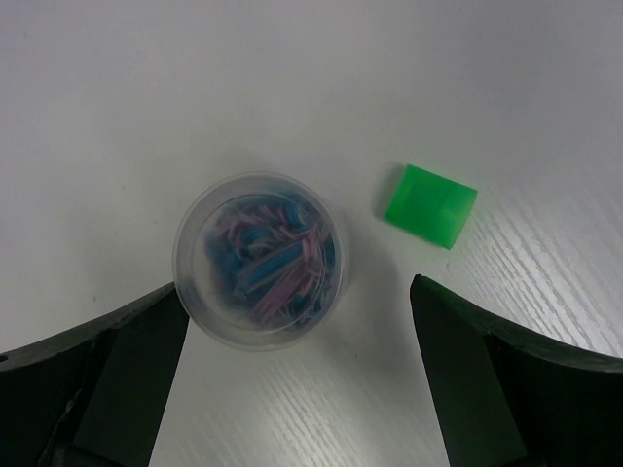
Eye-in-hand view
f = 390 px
What depth would a depth sensor at the camera report for point x=74, y=90? Answer in a sentence.
Its depth is about 0.200 meters.
Please compute the straight-line distance between point x=360, y=21 and point x=525, y=86. Tell me briefly.
Estimated: 0.077 meters.
Find the real distance, not the image one, between point x=113, y=331 and point x=185, y=160. Tell me briefly.
Roughly 0.113 meters in a straight line.
Along the viewing direction, how far away is point x=185, y=160? Tell me briefly.
Estimated at 0.188 meters.
How much deeper does point x=521, y=221 sit in the image than point x=252, y=306? Tell me briefly.
Roughly 0.023 meters farther from the camera.
Tell me the distance between the camera and point x=360, y=21. Tell me briefly.
Maybe 0.173 meters.
Can you measure point x=74, y=90 to point x=521, y=221? Answer in a sentence.
That's roughly 0.228 meters.
